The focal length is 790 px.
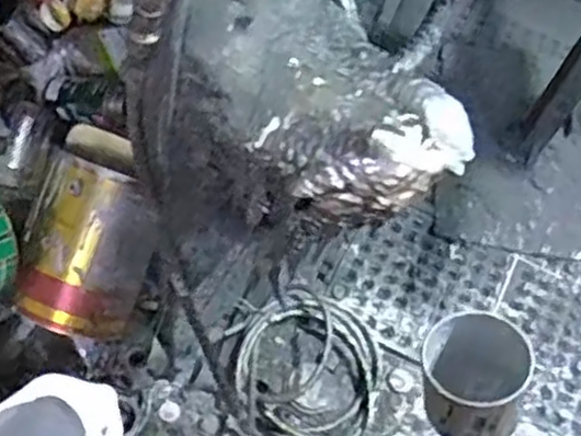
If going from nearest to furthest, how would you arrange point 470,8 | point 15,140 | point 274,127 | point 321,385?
point 274,127 < point 15,140 < point 321,385 < point 470,8

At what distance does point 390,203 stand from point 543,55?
1.604 m

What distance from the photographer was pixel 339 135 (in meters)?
0.632

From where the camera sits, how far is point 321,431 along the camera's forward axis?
1.457 m

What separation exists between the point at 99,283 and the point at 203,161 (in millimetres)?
306

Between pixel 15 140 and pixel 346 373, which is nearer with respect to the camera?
pixel 15 140

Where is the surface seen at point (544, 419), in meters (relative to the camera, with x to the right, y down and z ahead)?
(0.481, 0.385, 1.554)

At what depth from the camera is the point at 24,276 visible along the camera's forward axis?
0.925 m

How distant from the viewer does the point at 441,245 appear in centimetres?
170.0

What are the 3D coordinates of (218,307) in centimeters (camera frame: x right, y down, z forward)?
(-14.1, 17.3, 152.0)

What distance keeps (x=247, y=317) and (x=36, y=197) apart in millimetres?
668

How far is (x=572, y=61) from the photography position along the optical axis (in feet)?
5.237

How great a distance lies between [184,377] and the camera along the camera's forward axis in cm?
146.3

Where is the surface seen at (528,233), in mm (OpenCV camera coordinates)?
(511, 34, 1750)

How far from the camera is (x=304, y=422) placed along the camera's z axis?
1459 millimetres

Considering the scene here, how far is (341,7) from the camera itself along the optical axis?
778 millimetres

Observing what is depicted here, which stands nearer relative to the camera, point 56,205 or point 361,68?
point 361,68

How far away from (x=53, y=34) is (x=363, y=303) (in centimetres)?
85.5

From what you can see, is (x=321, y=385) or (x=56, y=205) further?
(x=321, y=385)

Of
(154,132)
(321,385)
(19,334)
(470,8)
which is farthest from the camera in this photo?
(470,8)

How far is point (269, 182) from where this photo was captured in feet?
2.227

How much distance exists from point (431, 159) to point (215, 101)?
183 mm

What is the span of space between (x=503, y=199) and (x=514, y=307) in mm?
256
